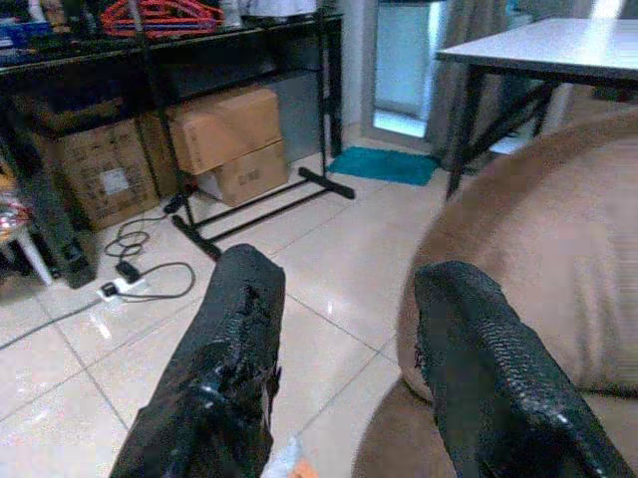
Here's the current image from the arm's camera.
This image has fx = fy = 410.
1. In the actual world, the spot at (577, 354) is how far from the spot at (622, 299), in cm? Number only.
7.6
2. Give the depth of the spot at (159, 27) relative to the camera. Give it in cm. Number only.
113.4
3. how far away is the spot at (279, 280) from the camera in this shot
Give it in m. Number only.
0.090
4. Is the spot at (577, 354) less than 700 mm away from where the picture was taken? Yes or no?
Yes.
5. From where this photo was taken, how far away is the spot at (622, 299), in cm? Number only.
43.8
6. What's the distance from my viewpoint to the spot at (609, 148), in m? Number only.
0.440
